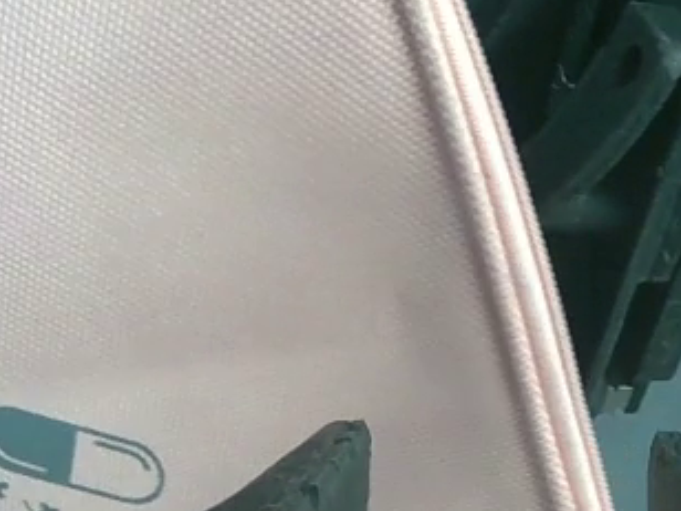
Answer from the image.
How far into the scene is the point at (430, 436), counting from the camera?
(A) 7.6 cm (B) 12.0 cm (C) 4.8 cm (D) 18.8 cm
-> D
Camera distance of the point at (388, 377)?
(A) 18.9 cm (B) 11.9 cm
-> A
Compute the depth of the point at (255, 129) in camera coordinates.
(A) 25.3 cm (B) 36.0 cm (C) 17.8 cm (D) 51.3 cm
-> C
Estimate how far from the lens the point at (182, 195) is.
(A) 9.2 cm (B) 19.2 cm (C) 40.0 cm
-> B
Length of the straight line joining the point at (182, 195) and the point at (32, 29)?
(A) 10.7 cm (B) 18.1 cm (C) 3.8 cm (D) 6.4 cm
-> C
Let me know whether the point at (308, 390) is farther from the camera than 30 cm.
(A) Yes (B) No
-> B
